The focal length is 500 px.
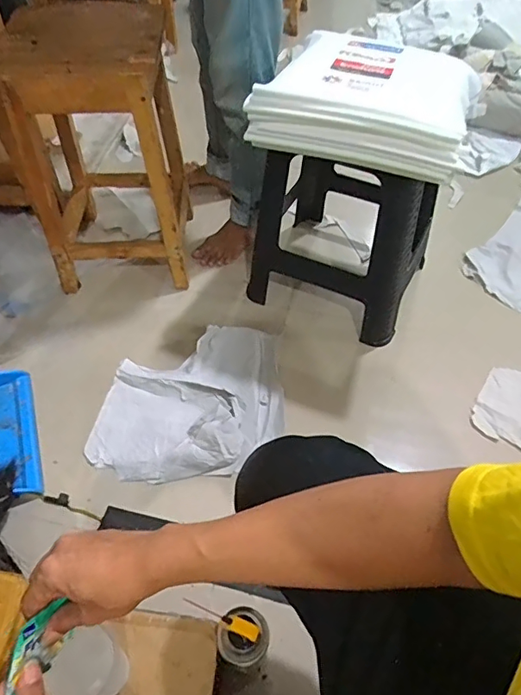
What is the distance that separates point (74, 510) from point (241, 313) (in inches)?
21.52

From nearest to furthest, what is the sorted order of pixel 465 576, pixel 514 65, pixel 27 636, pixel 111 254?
pixel 465 576
pixel 27 636
pixel 111 254
pixel 514 65

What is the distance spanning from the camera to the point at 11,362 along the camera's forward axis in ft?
3.435

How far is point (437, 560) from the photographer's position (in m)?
0.362

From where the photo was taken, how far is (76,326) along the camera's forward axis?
1130 millimetres

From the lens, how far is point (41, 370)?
3.364 ft

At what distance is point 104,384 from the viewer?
1032mm

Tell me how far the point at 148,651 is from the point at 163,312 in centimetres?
72.7

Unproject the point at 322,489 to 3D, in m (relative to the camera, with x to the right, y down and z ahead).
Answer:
(0.051, 0.118, 0.413)

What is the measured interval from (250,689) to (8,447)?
59.2 cm

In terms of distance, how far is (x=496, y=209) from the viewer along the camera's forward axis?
1373mm

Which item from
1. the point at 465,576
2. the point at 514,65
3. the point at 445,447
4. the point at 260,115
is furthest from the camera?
the point at 514,65

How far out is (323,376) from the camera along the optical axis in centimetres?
105.2

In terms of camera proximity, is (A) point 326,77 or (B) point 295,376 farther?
(B) point 295,376

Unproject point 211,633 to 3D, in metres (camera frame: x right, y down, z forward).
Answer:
(-0.062, 0.362, 0.627)

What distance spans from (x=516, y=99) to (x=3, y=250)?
1.463m

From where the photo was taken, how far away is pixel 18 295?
3.824ft

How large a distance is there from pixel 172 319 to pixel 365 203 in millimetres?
546

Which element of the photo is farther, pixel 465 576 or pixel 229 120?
pixel 229 120

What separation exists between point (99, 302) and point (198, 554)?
2.913 ft

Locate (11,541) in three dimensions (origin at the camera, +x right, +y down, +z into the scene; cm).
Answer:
(-41.3, 32.1, 82.3)

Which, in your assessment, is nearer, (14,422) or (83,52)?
(83,52)

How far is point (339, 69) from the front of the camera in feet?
2.794
